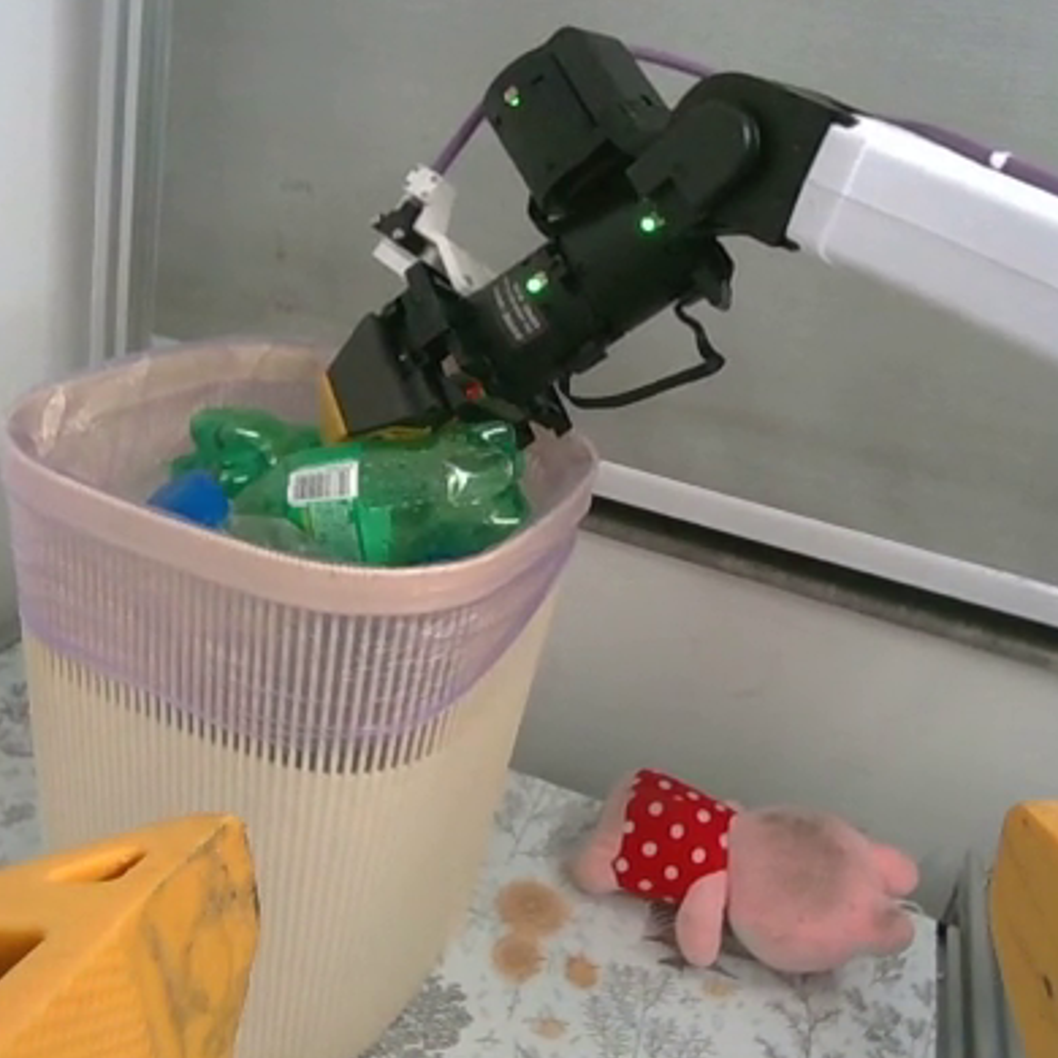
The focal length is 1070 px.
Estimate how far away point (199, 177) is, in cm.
84.1
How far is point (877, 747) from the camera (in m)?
0.845
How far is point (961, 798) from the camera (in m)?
0.836
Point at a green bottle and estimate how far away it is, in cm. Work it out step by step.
Pixel: (440, 497)
Endpoints: (286, 519), (519, 481)
Span in pixels = √((519 - 286)² + (519 - 481)²) = 236 px
True span ≈ 10.4 cm
Distance = focal length · true span / span in pixels = 1070 · 10.4 / 236 = 47.2 cm
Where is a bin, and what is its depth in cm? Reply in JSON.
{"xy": [332, 706], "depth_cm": 44.8}
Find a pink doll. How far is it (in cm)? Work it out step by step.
Pixel: (796, 883)
Endpoints: (583, 845), (912, 928)
Span in pixels = √((912 - 583)² + (928 - 845)²) = 339 px
True span ≈ 20.3 cm
Distance = focal length · true span / span in pixels = 1070 · 20.3 / 339 = 64.1 cm
